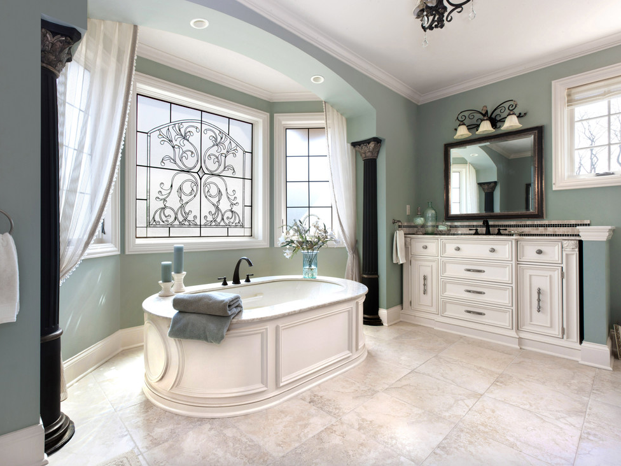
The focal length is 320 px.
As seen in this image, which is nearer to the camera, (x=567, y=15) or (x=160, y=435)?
(x=160, y=435)

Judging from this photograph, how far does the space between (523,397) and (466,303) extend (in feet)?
4.23

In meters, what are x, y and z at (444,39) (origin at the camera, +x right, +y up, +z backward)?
(1.21, 1.75, -2.88)

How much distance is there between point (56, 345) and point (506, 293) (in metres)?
3.44

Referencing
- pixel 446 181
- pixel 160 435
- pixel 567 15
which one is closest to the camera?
pixel 160 435

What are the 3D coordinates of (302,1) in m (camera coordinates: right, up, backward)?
(-0.06, 1.74, -2.39)

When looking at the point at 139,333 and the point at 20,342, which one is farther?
the point at 139,333

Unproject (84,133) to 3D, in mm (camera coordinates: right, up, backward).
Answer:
(-1415, 625, -1988)

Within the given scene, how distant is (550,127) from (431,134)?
1.21 meters

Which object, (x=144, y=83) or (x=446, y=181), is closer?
(x=144, y=83)

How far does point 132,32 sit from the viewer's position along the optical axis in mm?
2260

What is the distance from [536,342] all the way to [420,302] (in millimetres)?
1102

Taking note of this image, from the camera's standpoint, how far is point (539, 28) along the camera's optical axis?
8.91ft

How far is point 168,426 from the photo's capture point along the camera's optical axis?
1727 mm

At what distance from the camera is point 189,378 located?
1857 millimetres

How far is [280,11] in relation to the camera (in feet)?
8.06

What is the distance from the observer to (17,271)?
1.29 meters

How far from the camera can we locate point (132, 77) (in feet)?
7.27

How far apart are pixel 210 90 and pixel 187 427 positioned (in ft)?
10.2

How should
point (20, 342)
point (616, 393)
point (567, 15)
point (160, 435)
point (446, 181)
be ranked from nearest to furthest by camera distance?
1. point (20, 342)
2. point (160, 435)
3. point (616, 393)
4. point (567, 15)
5. point (446, 181)

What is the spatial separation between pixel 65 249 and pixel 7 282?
1.91 ft

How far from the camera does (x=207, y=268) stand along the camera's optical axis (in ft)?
10.9

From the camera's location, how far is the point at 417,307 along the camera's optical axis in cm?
367
